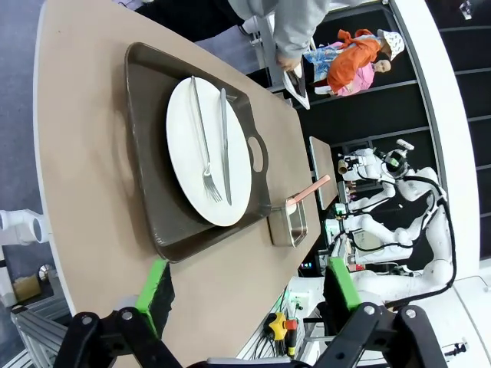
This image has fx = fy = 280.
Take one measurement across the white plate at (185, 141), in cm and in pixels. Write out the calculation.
Physical span ~ 25.3 cm
Edge pixels: (184, 79), (233, 224)
Span in pixels = sqrt((233 - 184)**2 + (224 - 79)**2) = 153 px
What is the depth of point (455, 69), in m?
3.099
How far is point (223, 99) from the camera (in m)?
0.513
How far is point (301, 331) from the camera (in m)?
1.251
